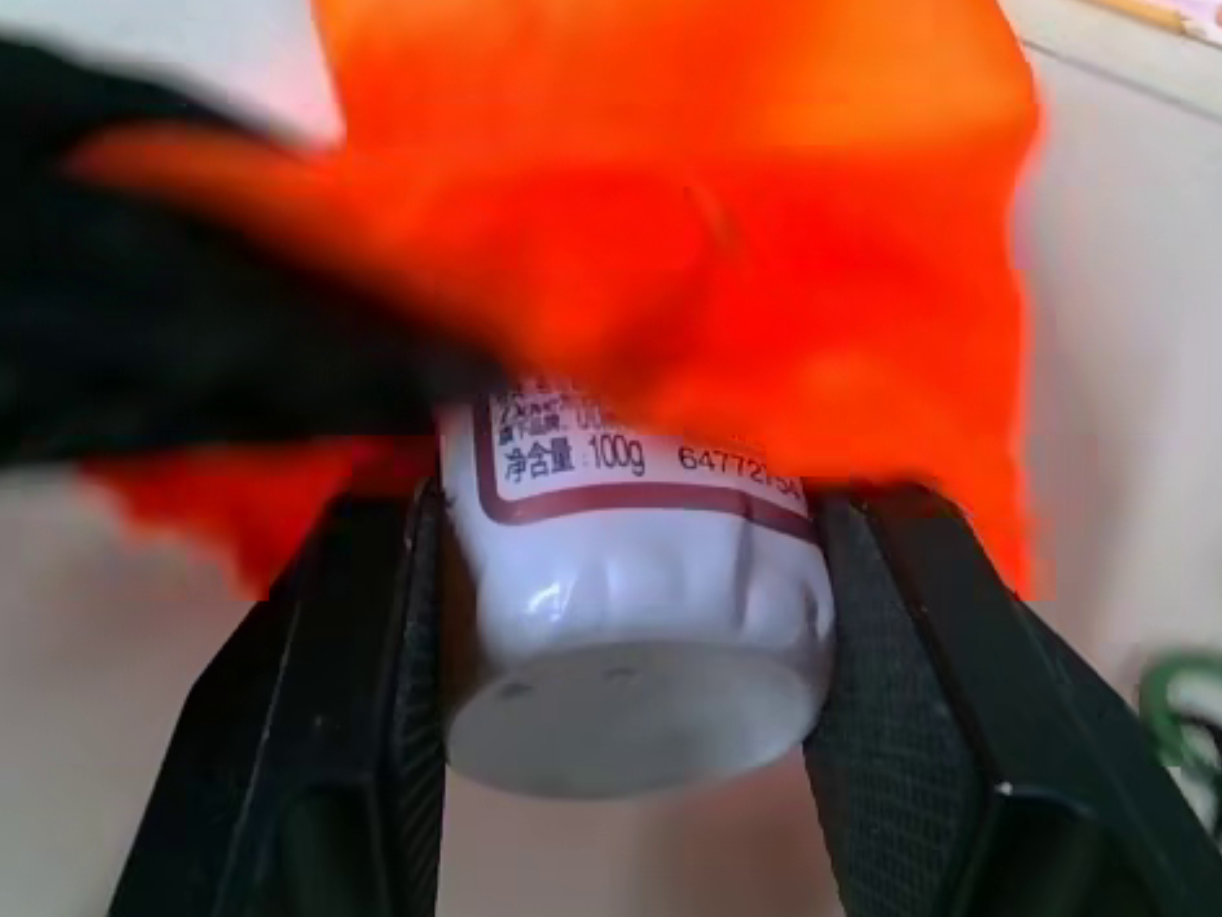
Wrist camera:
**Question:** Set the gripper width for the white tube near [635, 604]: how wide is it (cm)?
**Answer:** 2.7 centimetres.

